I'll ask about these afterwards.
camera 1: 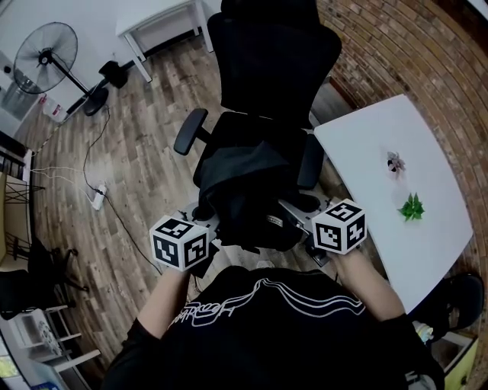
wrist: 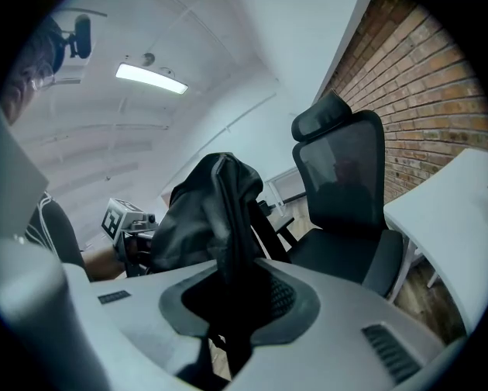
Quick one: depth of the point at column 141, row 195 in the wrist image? 10.8 feet
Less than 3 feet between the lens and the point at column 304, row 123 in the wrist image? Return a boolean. true
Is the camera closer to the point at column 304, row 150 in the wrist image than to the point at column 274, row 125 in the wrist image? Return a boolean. true
